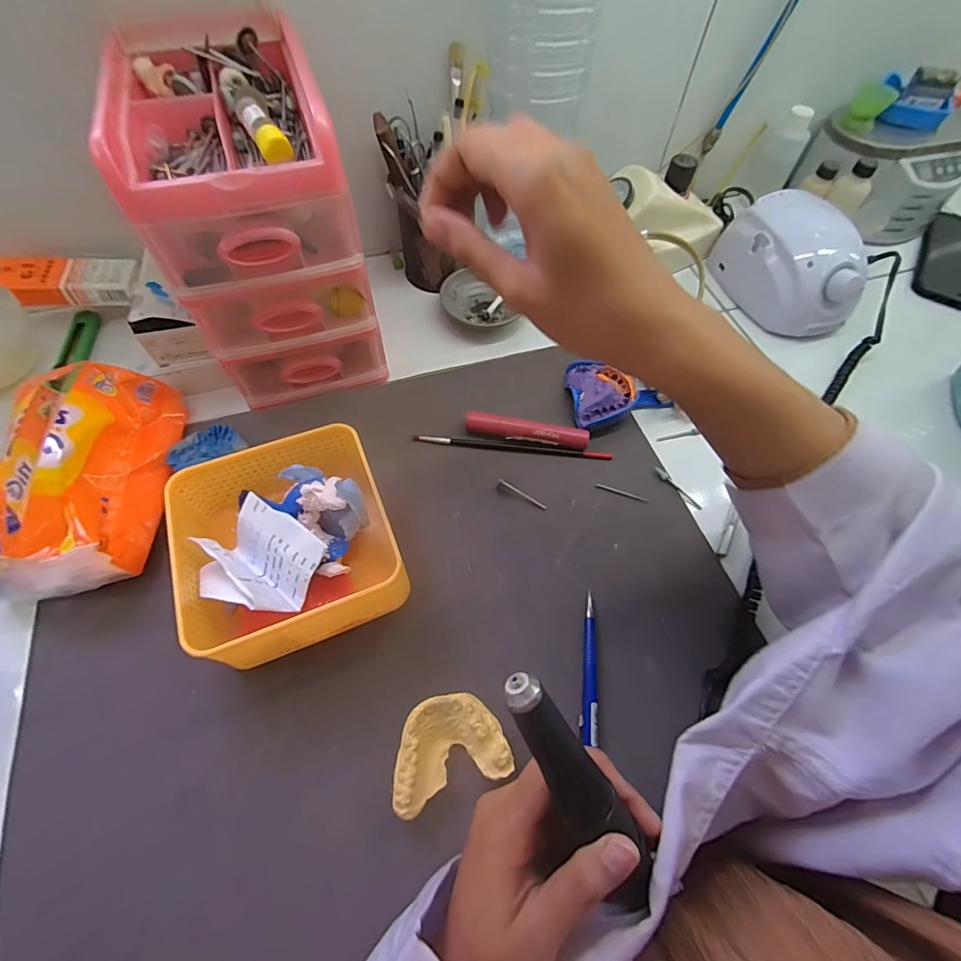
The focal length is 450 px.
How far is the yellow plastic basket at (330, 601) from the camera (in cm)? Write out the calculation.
Edge pixels: (173, 604), (394, 534)
Physical span across the view ~ 16.2 cm
Span in pixels = sqrt((394 - 173)**2 + (604 - 534)**2) = 232 px
Distance from the camera = focal length * physical span / span in pixels = 450 * 16.2 / 232 = 31.4 cm
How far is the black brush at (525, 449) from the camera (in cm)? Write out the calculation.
Edge pixels: (412, 437), (613, 456)
Physical span across the view ~ 17.7 cm
Span in pixels = sqrt((613 - 412)**2 + (456 - 437)**2) = 202 px
Distance from the camera = focal length * physical span / span in pixels = 450 * 17.7 / 202 = 39.4 cm
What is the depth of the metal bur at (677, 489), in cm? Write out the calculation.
Edge pixels: (654, 467), (700, 511)
Physical span across the view ~ 5.3 cm
Span in pixels = sqrt((700 - 654)**2 + (511 - 467)**2) = 64 px
Distance from the camera = focal length * physical span / span in pixels = 450 * 5.3 / 64 = 37.3 cm
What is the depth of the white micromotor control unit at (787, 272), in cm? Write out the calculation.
Edge pixels: (737, 214), (846, 322)
Physical span across the view ~ 16.0 cm
Span in pixels = sqrt((846 - 737)**2 + (322 - 214)**2) = 153 px
Distance from the camera = focal length * physical span / span in pixels = 450 * 16.0 / 153 = 47.1 cm
